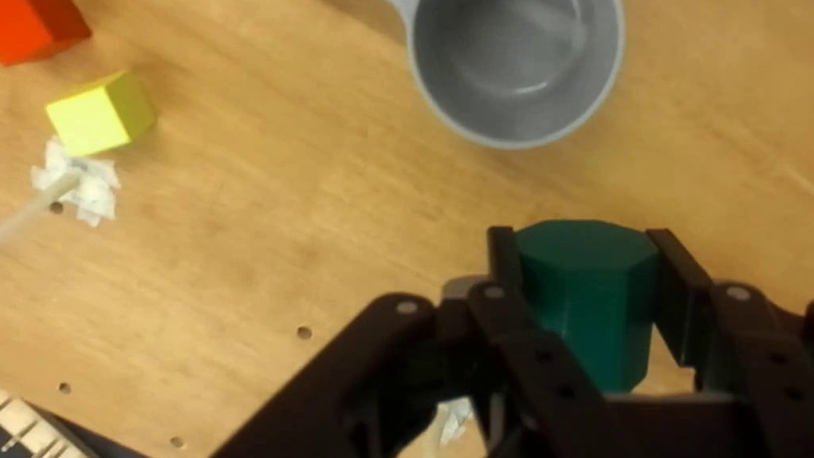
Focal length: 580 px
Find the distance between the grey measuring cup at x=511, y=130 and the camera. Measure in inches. 10.1 in
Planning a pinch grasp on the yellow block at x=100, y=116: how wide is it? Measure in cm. 3.2 cm
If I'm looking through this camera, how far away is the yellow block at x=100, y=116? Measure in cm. 28.7 cm
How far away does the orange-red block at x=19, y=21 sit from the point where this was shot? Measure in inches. 10.7 in
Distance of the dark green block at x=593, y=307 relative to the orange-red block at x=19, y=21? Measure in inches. 11.6 in
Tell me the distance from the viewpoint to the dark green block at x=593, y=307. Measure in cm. 14.0 cm
